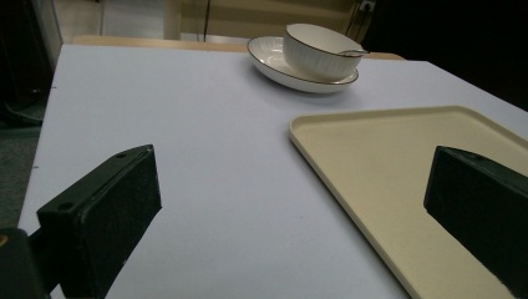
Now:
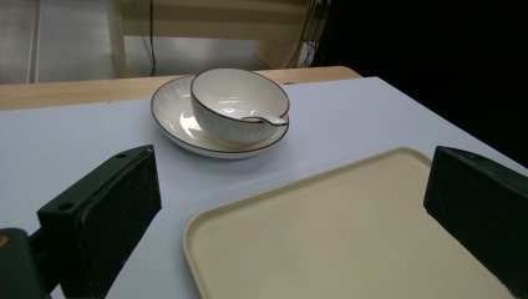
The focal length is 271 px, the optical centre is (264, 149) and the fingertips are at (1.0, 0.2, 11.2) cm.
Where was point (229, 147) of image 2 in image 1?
[315, 80]
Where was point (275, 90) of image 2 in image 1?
[350, 42]
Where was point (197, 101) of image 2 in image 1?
[292, 38]
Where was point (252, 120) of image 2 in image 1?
[338, 53]
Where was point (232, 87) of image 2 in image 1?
[315, 38]
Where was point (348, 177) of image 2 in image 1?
[410, 119]
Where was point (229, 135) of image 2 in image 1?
[317, 66]
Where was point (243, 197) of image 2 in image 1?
[329, 113]
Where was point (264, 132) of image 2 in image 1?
[344, 69]
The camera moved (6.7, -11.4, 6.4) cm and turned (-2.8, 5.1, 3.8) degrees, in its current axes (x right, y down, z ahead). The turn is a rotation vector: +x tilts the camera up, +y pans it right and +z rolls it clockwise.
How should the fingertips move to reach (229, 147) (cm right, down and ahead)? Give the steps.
Same point in image 1: (315, 80)
Lens distortion: small
With the camera's turn undone = (315, 80) rotated by (2.8, -5.1, -3.8) degrees = (286, 64)
Parallax in y = 64 - 147 = -83 px
Pixels from centre = 64 - 149 = -85 px
Depth = (focal length × move down - pixels from centre × move ahead) / parallax = (271 × (-11.4) - (-85) × 6.4) / (-83) = (-3089.4 - (-544)) / (-83) = -2545.4 / (-83) = 30.7 cm
Right of the camera = (x - centre x) × depth / focal length = (229 - 264) × 30.7 / 271 = -4.0 cm
Down from the camera = (y - centre y) × depth / focal length = (147 - 149) × 30.7 / 271 = -0.2 cm
From the fingertips = (right, down, depth) - fingertips = (-4.0, -0.2, 30.7) - (1.0, 0.2, 11.2) = (-5.0, -0.4, 19.5) cm
Between the fingers? no
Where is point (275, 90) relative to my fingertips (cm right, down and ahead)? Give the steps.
Same point in image 1: (350, 42)
Lens distortion: small
With the camera's turn undone = (350, 42) rotated by (2.8, -5.1, -3.8) degrees = (318, 24)
Parallax in y = 24 - 90 = -66 px
Pixels from centre = 24 - 149 = -125 px
Depth = (focal length × move down - pixels from centre × move ahead) / parallax = (271 × (-11.4) - (-125) × 6.4) / (-66) = (-3089.4 - (-800)) / (-66) = -2289.4 / (-66) = 34.7 cm
Right of the camera = (x - centre x) × depth / focal length = (275 - 264) × 34.7 / 271 = 1.4 cm
Down from the camera = (y - centre y) × depth / focal length = (90 - 149) × 34.7 / 271 = -7.6 cm
From the fingertips = (right, down, depth) - fingertips = (1.4, -7.6, 34.7) - (1.0, 0.2, 11.2) = (0.4, -7.8, 23.5) cm
Between the fingers? no
